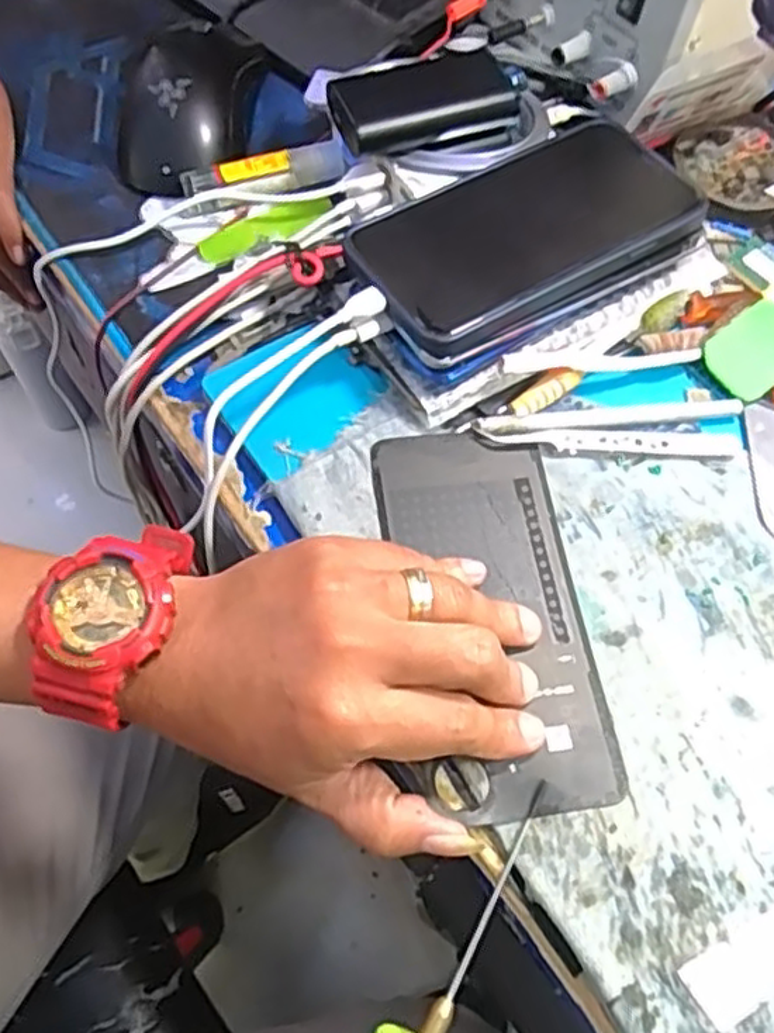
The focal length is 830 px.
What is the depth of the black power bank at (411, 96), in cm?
40.8
